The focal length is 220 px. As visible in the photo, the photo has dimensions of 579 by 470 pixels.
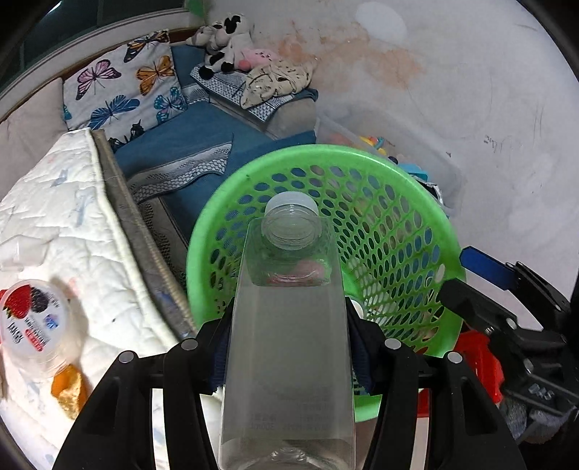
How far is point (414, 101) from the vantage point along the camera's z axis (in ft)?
1.735

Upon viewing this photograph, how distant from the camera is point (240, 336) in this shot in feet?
0.281

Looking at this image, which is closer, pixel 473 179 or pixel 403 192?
pixel 403 192

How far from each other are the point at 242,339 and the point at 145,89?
1.088 metres

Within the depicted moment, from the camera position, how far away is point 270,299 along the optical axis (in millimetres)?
97

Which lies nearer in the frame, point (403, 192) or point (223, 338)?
point (223, 338)

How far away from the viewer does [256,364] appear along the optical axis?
7.8 centimetres

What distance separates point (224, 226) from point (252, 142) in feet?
2.216

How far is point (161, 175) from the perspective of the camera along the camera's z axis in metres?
0.621

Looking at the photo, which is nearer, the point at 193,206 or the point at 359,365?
the point at 359,365

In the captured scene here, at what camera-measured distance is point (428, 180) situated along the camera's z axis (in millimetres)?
630

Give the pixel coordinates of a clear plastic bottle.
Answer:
(289, 325)

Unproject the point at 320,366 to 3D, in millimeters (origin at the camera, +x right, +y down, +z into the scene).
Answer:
(12, 46, 77)

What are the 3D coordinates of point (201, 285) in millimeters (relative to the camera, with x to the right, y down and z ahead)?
(-69, 31, 165)

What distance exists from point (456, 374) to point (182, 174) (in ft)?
2.472

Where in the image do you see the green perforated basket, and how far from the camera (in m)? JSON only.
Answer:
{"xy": [415, 231], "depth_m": 0.237}

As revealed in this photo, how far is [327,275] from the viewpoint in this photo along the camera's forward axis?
0.107 metres

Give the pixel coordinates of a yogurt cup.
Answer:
(34, 314)

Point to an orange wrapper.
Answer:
(68, 392)

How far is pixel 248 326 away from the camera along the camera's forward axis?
0.089 meters

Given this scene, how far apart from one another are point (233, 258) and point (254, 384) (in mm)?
188
